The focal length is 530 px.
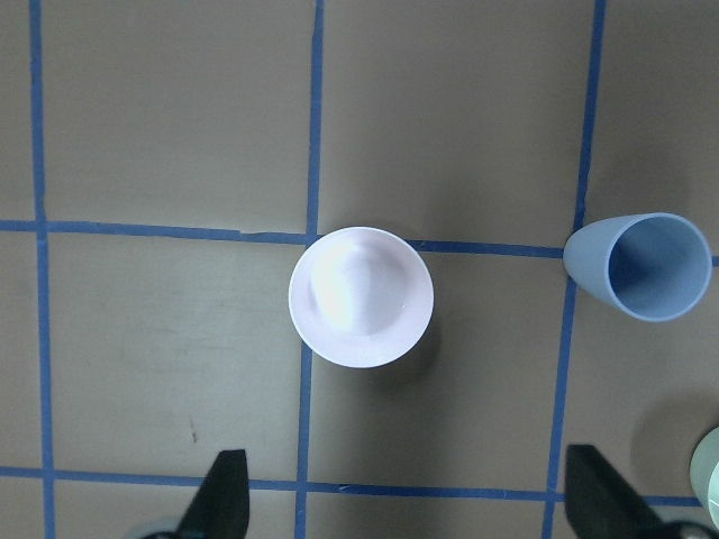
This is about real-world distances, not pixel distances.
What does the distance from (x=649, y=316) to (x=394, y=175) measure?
228mm

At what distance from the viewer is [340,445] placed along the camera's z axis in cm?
49.4

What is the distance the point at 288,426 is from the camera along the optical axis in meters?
0.49

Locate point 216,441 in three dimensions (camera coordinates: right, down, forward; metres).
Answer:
(-0.142, 0.162, 0.489)

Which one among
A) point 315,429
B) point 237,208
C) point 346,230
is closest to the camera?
point 346,230

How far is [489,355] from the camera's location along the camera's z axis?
484 millimetres

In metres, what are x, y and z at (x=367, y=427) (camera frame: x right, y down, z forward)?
(-0.001, 0.149, 0.492)

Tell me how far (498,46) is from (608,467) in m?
0.40

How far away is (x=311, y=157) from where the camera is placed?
453 millimetres

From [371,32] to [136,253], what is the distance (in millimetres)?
277

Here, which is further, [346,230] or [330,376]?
[330,376]

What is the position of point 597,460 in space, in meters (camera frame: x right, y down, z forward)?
(0.054, 0.046, 0.125)

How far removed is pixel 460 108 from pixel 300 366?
0.27 m

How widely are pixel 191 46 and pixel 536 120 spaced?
0.30m

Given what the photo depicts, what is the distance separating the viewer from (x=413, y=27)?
1.430 feet

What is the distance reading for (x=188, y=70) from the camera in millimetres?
439

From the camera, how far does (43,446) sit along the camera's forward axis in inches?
19.10

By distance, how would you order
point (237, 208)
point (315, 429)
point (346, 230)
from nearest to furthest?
point (346, 230)
point (237, 208)
point (315, 429)

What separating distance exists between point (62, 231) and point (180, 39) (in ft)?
0.64

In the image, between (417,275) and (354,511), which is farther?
(354,511)

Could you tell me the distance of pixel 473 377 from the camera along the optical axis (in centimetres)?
48.7

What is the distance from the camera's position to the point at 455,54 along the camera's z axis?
44.0cm
